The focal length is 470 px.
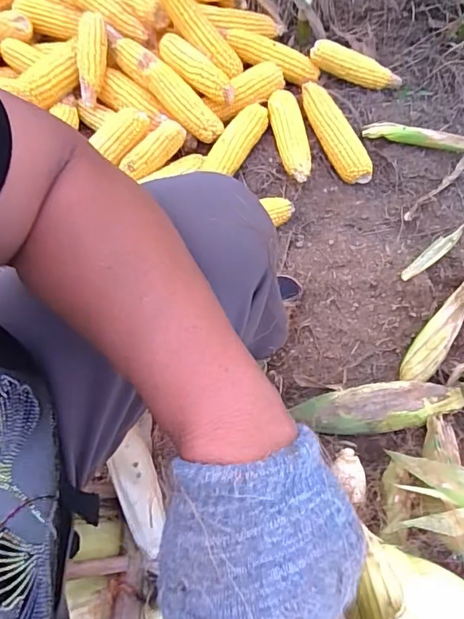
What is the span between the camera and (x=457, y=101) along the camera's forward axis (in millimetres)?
842

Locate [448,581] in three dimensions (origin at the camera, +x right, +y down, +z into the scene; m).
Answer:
(0.126, 0.158, 0.255)

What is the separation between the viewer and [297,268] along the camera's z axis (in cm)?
79.5

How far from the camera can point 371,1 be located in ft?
3.113

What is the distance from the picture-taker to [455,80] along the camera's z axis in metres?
0.856

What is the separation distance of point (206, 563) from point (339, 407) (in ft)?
1.628

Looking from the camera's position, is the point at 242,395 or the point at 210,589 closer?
the point at 210,589

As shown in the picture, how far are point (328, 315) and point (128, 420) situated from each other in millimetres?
427

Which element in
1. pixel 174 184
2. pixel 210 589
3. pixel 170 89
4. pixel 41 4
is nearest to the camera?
pixel 210 589

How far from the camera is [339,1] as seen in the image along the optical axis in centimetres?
96.6

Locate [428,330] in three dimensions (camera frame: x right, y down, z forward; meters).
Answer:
(0.323, 0.035, 0.725)

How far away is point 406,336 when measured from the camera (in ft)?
2.439

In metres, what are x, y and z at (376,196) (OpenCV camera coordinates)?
(0.268, -0.207, 0.827)

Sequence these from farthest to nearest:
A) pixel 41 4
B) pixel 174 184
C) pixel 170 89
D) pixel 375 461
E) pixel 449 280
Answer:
pixel 41 4 → pixel 170 89 → pixel 449 280 → pixel 375 461 → pixel 174 184

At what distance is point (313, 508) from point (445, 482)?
1.505 feet

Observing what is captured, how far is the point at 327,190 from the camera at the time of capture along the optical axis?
0.847 metres

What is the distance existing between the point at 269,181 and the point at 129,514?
23.16 inches

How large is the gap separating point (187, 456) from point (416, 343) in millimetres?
586

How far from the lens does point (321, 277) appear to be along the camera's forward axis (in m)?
0.782

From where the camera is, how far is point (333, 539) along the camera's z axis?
8.52 inches

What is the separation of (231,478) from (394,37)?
1044mm

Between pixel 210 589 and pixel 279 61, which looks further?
pixel 279 61

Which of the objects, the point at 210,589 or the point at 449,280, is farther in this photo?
the point at 449,280
